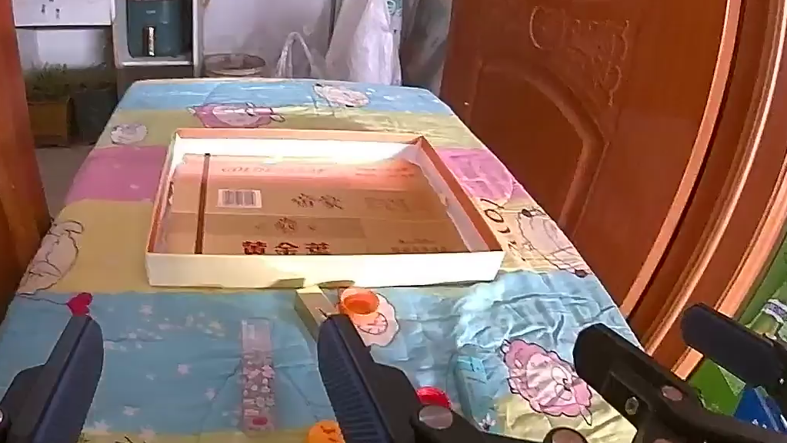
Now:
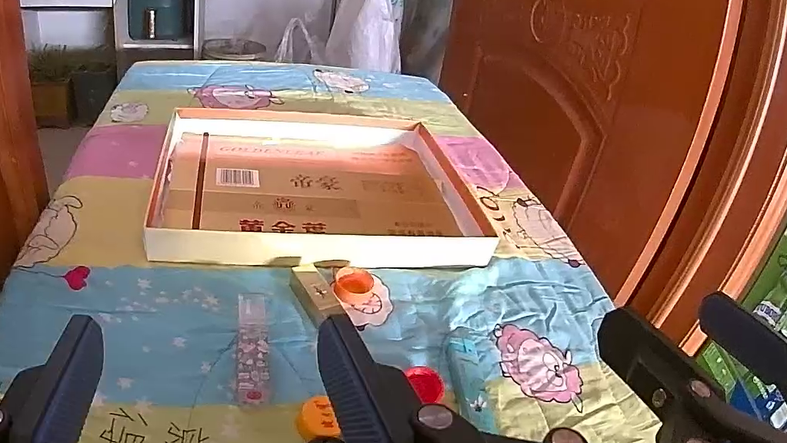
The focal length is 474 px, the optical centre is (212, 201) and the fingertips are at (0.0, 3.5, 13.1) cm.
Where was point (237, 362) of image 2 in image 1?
[242, 388]
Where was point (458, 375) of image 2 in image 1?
[466, 395]
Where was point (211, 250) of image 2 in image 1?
[214, 274]
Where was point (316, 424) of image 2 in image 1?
out of view
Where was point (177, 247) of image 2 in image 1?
[179, 272]
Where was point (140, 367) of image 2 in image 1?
[144, 395]
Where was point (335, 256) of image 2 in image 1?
[339, 276]
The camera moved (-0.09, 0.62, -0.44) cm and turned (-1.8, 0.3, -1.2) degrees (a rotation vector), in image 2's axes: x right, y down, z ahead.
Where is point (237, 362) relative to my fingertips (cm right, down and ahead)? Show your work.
In image 1: (242, 388)
Lens distortion: small
Corrected for the turn = (242, 388) rotated by (1.8, -0.3, 1.2) degrees = (235, 371)
Parallax in y = 371 - 362 = 9 px, too small to triangulate
Estimated depth ≈ 29.5 cm
Right of the camera ≈ 1.6 cm
Down from the camera ≈ 10.4 cm
Offset = (right, down, depth) - fingertips = (1.6, 10.4, 29.5) - (0.0, 3.5, 13.1) = (1.6, 6.9, 16.4) cm
Between the fingers? no
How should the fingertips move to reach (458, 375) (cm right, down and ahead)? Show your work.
In image 1: (466, 395)
Lens distortion: too large to triangulate
Estimated depth ≈ 26.9 cm
Right of the camera ≈ 16.4 cm
Down from the camera ≈ 11.5 cm
Offset = (right, down, depth) - fingertips = (16.4, 11.5, 26.9) - (0.0, 3.5, 13.1) = (16.4, 8.0, 13.8) cm
Between the fingers? no
